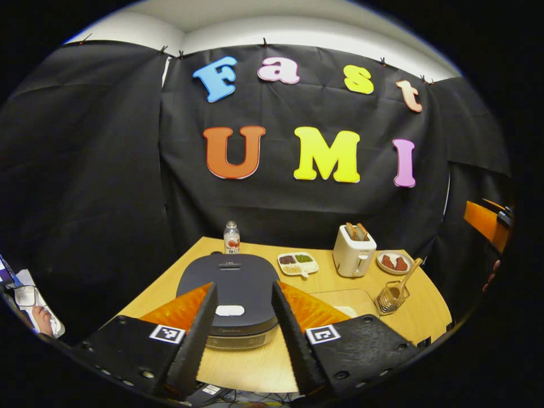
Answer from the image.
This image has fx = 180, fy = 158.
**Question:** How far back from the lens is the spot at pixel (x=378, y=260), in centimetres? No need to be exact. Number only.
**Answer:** 63

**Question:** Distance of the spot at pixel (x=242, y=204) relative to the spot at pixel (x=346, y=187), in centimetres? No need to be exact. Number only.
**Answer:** 52

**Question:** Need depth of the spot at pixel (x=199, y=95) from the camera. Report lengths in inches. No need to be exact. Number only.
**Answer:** 30

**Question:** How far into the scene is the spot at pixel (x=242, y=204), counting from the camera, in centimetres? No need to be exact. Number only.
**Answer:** 88

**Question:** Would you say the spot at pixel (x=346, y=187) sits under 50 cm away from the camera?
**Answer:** No

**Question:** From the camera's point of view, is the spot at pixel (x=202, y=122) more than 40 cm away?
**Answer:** Yes

